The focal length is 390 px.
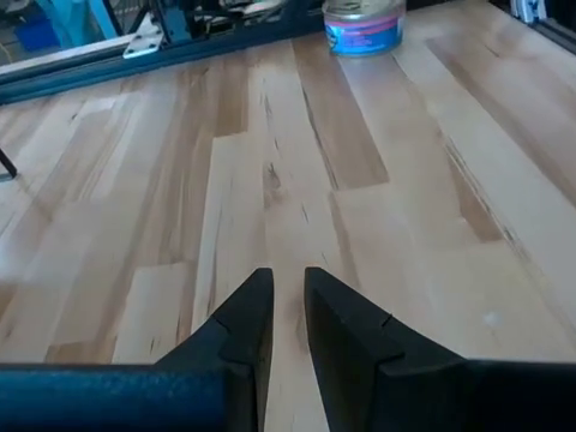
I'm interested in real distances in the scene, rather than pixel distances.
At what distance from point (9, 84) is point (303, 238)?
530 mm

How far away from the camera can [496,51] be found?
14.85 inches

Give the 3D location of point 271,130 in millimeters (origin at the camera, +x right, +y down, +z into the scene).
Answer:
(-15, -76, 346)

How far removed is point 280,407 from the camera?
0.17 metres

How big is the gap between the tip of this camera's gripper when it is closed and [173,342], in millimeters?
124

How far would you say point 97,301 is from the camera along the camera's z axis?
0.23 meters

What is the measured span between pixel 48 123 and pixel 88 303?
315mm

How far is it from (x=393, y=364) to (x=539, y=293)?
0.565 feet

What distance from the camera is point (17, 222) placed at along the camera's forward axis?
12.17 inches

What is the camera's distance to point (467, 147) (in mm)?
283

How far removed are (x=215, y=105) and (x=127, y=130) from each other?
0.314 feet

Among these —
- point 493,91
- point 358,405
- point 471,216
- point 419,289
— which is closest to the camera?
point 358,405

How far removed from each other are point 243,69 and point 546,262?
36.7 centimetres

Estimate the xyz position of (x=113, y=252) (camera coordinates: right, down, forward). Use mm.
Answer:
(-123, 26, 264)

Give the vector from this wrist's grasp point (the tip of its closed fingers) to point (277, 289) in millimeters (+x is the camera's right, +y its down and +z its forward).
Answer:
(-7, 22, 110)

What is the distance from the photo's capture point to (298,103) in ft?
1.22

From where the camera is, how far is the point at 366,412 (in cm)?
6.4

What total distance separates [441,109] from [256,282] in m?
0.28

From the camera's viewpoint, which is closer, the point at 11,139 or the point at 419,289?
the point at 419,289

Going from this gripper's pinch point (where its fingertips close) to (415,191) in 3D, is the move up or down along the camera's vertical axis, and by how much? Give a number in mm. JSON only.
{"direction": "up", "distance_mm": 36}

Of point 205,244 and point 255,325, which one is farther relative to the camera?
point 205,244

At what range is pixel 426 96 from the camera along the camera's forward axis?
34.0cm

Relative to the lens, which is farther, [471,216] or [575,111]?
[575,111]

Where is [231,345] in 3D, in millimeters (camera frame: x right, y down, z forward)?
(-9, 21, 63)

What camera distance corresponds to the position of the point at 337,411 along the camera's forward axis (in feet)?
0.26

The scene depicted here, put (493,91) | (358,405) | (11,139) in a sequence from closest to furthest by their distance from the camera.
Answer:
(358,405) → (493,91) → (11,139)

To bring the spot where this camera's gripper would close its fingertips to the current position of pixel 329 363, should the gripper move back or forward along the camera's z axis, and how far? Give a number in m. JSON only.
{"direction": "back", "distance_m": 0.028}
